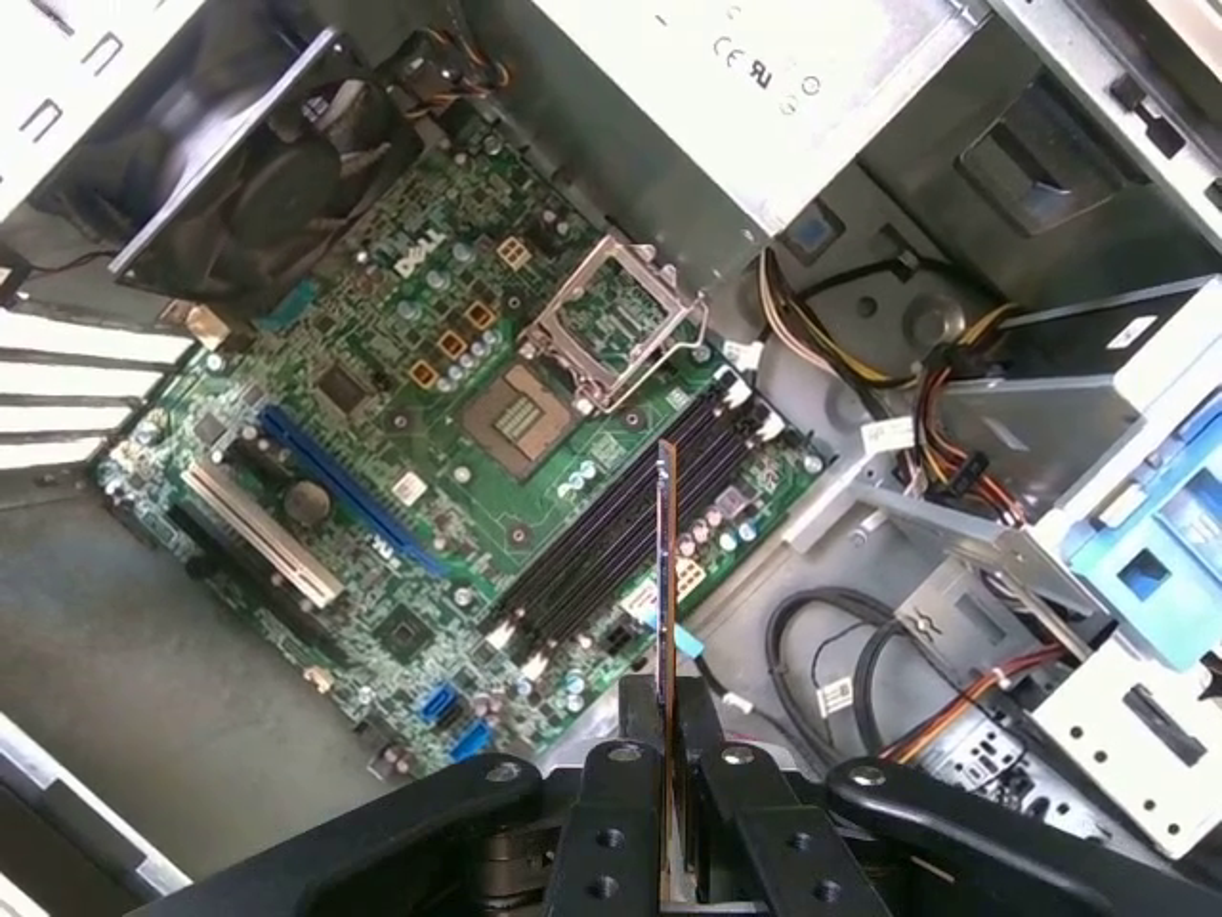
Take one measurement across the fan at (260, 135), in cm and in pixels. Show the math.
Real size ≈ 8.6 cm
Edge pixels: (127, 281), (343, 46)
Size in pixels = √((343 − 127)² + (281 − 46)²) = 319 px
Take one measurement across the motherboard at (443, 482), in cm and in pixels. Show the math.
Real size ≈ 24.5 cm
Edge pixels: (279, 647), (658, 268)
Size in pixels = √((658 − 279)² + (647 − 268)²) = 536 px
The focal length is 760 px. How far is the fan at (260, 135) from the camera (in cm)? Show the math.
Distance = focal length × real size / size in pixels = 760 × 8.6 / 319 = 20.5 cm
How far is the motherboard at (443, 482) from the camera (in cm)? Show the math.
Distance = focal length × real size / size in pixels = 760 × 24.5 / 536 = 34.7 cm
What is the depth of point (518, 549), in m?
0.35
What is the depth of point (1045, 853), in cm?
8.5
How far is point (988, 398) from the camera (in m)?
0.28
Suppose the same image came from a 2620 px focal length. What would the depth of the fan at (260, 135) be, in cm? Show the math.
Distance = focal length × real size / size in pixels = 2620 × 8.6 / 319 = 70.6 cm
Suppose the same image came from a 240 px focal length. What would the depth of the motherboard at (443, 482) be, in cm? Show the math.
Distance = focal length × real size / size in pixels = 240 × 24.5 / 536 = 11.0 cm
